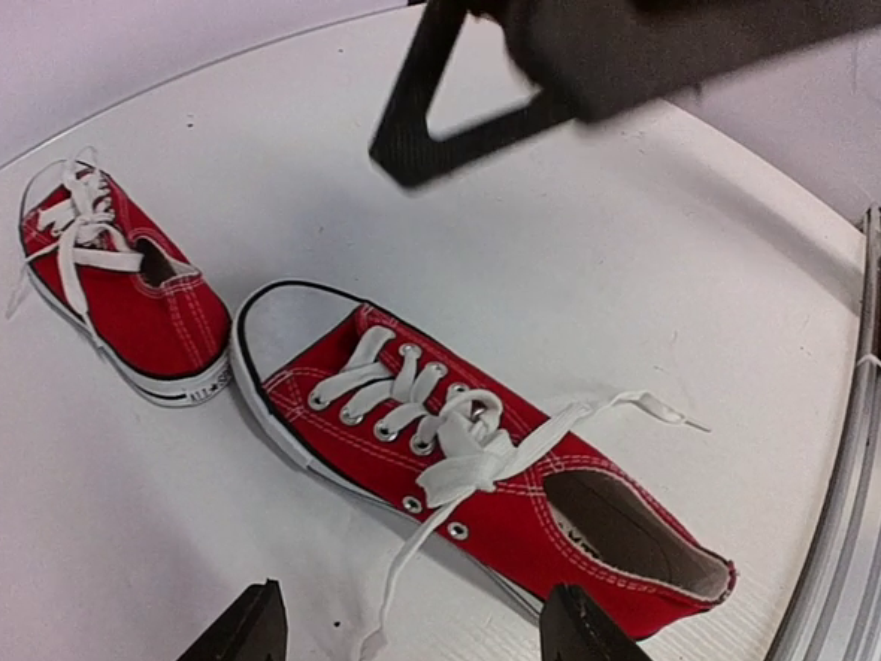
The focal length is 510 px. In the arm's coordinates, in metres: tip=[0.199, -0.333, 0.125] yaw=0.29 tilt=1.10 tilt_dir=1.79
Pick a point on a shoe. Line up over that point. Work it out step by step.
Shoe: at (99, 260)
Spot straight below the gripper: (388, 646)
Offset right in the image ~ -0.167 m
Offset up in the image ~ 0.167 m
Image right, in the arm's axes = (cos(yaw), sin(yaw)) = (cos(0.29), sin(0.29)) = (0.958, 0.286)
Image up, in the arm's axes = (-sin(yaw), cos(yaw)) = (-0.286, 0.958)
Move = offset right * image right + offset up * image up = -0.167 * (0.958, 0.286) + 0.167 * (-0.286, 0.958) = (-0.208, 0.112) m
New position = tip + move = (0.199, -0.333) + (-0.208, 0.112) = (-0.009, -0.221) m
Distance to move = sqrt((-0.208)**2 + 0.112**2) = 0.236 m
Already lined up (within 0.02 m)? 0.236 >= 0.02, so no
